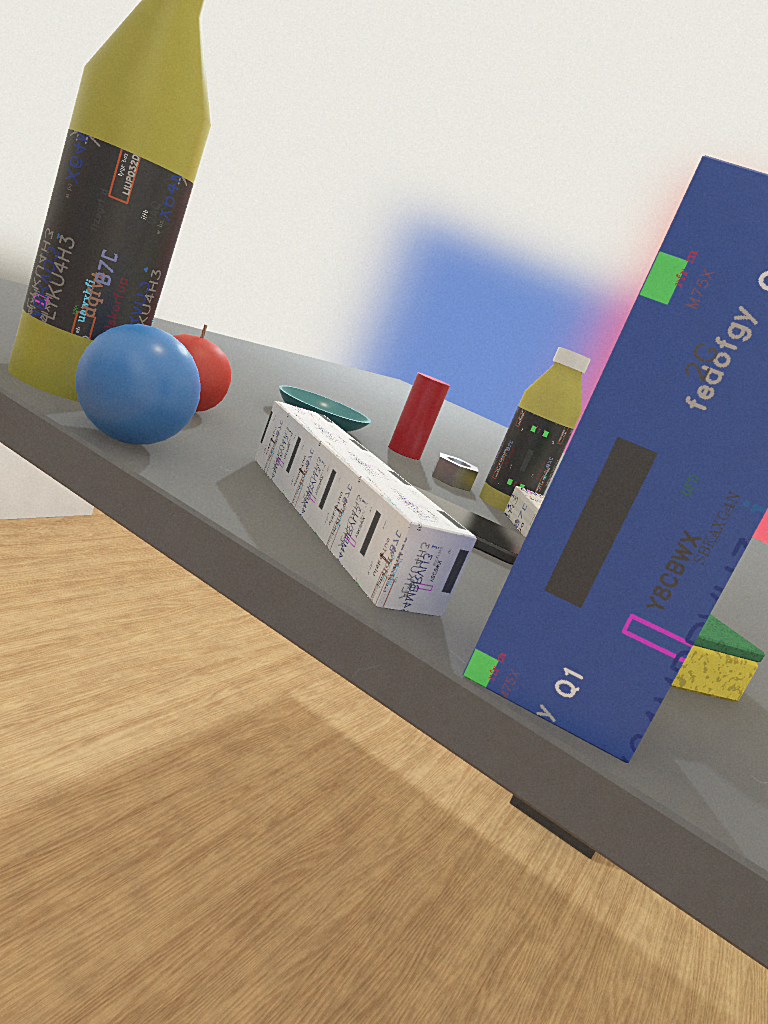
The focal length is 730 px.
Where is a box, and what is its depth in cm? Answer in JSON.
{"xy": [648, 484], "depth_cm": 26.2}
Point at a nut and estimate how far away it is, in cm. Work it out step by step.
Pixel: (455, 472)
Endpoints: (435, 464), (474, 480)
Apparent size = sqrt((474 - 435)^2 + (480 - 464)^2) = 42 px
True size: about 3.9 cm
Depth = focal length * true size / apparent size = 730 * 3.9 / 42 = 67.8 cm
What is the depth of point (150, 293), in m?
0.464
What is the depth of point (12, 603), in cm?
197.6
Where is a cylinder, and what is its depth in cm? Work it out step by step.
Pixel: (418, 416)
Endpoints: (402, 410), (434, 423)
Apparent size = sqrt((434 - 402)^2 + (423 - 410)^2) = 35 px
True size: about 3.4 cm
Depth = focal length * true size / apparent size = 730 * 3.4 / 35 = 70.9 cm
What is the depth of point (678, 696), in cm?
37.1
